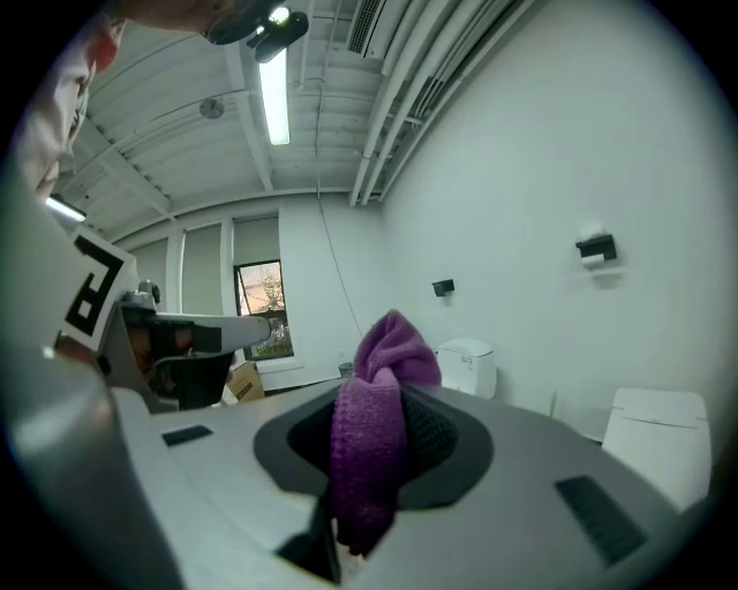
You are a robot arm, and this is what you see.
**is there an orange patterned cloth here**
nope

**how much deeper in the frame is the spot at (401, 300) than the purple cloth at (375, 437)
(Unit: feet) A rough figure will do.**
8 ft

